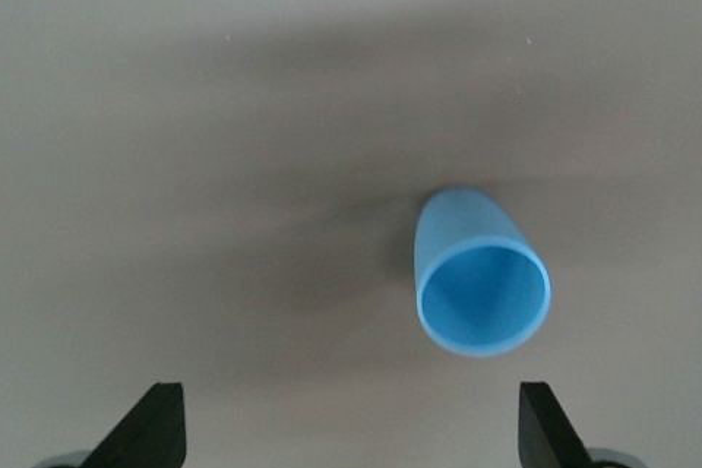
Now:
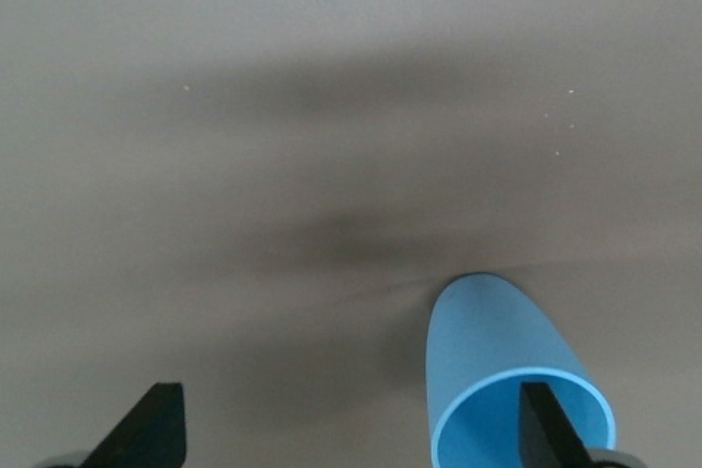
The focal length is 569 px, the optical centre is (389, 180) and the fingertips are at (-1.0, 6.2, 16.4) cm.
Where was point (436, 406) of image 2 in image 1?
[417, 267]
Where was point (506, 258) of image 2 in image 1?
[477, 174]
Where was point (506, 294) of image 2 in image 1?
[475, 198]
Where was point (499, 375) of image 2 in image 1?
[466, 247]
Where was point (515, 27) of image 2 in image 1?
out of view
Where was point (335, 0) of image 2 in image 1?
out of view
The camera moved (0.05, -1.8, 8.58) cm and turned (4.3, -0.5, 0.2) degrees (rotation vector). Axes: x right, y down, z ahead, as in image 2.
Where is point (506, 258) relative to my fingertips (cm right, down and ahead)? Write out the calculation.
Match in image 1: (477, 174)
Lens distortion: small
With the camera's turn undone = (477, 174) rotated by (-4.3, 0.5, -0.2) degrees = (482, 216)
Parallax in y = 216 - 258 = -42 px
Pixels from centre = 216 - 180 = 36 px
Depth = (focal length * move down - pixels from centre * move ahead) / parallax = (569 * (-1.8) - 36 * 8.58) / (-42) = (-1024.2 - 308.88) / (-42) = -1333.08 / (-42) = 31.7 cm
Right of the camera = (x - centre x) * depth / focal length = (506 - 389) * 31.7 / 569 = 6.5 cm
Down from the camera = (y - centre y) * depth / focal length = (258 - 180) * 31.7 / 569 = 4.3 cm
Offset = (right, down, depth) - fingertips = (6.5, 4.3, 31.7) - (-1.0, 6.2, 16.4) = (7.5, -1.9, 15.3) cm
Between the fingers? no
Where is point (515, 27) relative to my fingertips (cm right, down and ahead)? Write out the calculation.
Match in image 1: out of view, so can't triangulate
Depth by eye: about 28.2 cm
Right of the camera = (x - centre x) * depth / focal length = (515 - 389) * 28.2 / 569 = 6.2 cm
Down from the camera = (y - centre y) * depth / focal length = (27 - 180) * 28.2 / 569 = -7.6 cm
Offset = (right, down, depth) - fingertips = (6.2, -7.6, 28.2) - (-1.0, 6.2, 16.4) = (7.2, -13.8, 11.8) cm
Between the fingers? no
